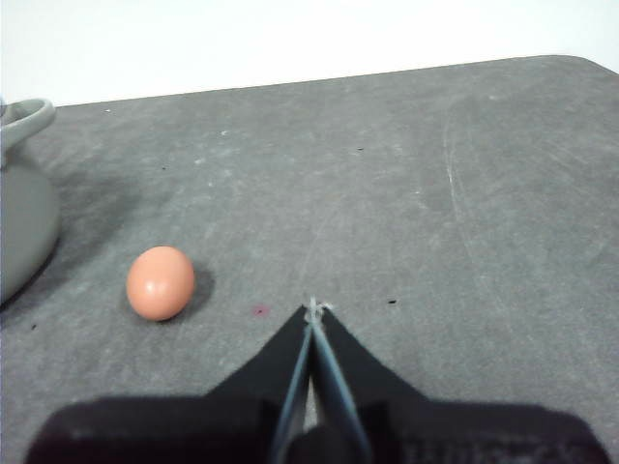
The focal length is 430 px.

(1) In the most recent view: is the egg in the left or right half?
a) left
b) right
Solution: a
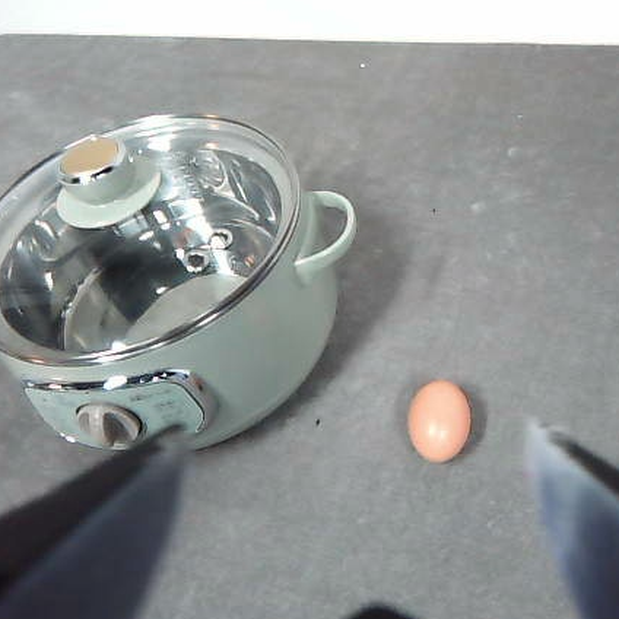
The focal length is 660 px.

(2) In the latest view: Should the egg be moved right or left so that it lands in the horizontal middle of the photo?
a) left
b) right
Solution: a
